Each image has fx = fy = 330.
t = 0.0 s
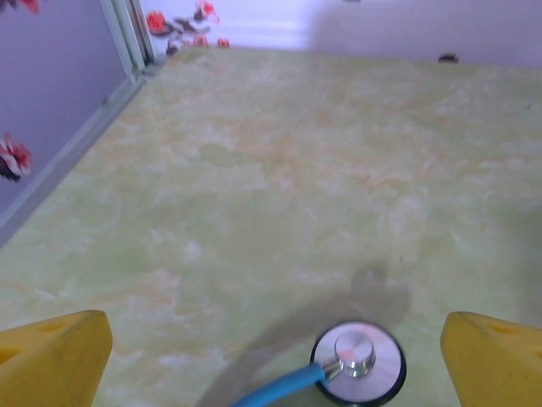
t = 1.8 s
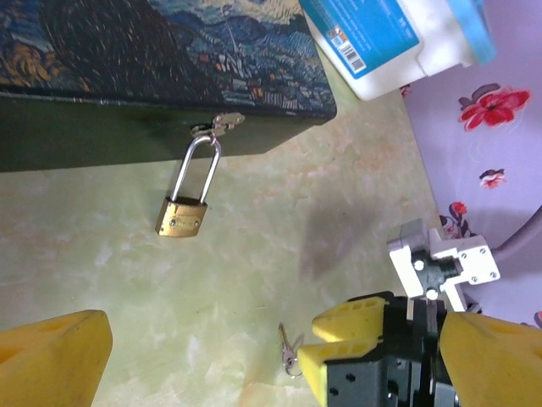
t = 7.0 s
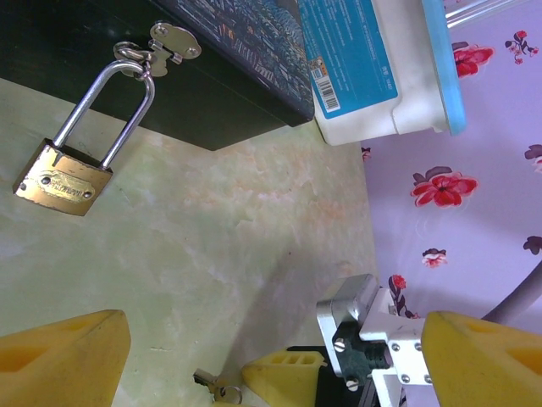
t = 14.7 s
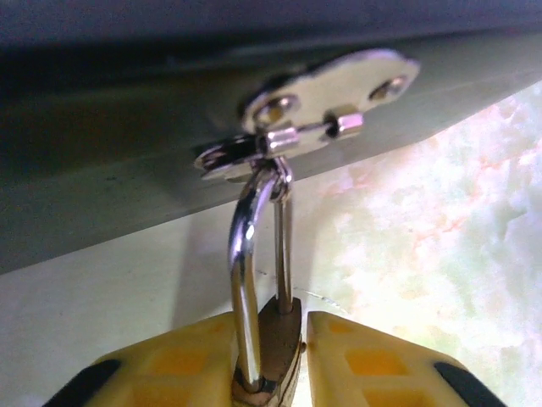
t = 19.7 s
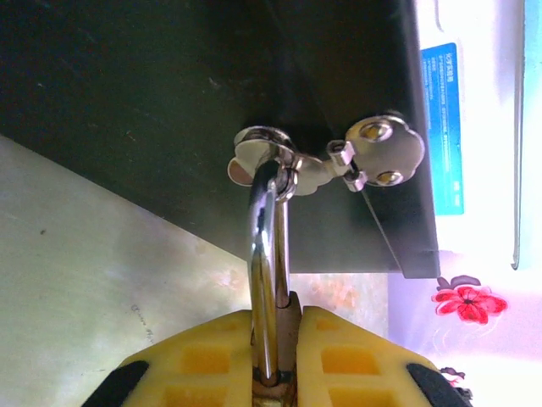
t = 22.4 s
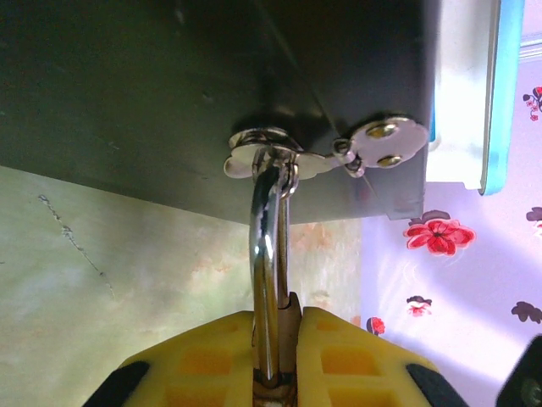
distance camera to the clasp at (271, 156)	2.8 inches
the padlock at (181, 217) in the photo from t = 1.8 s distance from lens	8.7 inches
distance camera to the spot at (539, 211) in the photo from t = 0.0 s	9.4 inches
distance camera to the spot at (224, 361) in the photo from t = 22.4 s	2.7 inches
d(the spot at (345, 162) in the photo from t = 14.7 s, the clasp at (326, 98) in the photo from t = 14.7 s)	3.3 inches
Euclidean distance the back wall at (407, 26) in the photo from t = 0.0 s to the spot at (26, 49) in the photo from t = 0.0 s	15.9 inches
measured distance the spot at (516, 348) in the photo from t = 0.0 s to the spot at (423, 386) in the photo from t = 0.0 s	4.6 inches
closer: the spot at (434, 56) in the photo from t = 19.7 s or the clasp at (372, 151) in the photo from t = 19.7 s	the clasp at (372, 151) in the photo from t = 19.7 s
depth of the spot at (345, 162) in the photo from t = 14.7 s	4.8 inches
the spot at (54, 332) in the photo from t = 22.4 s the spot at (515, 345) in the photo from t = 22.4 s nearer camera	the spot at (54, 332) in the photo from t = 22.4 s
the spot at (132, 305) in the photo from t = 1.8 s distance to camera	8.0 inches
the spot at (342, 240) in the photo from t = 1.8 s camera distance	15.3 inches
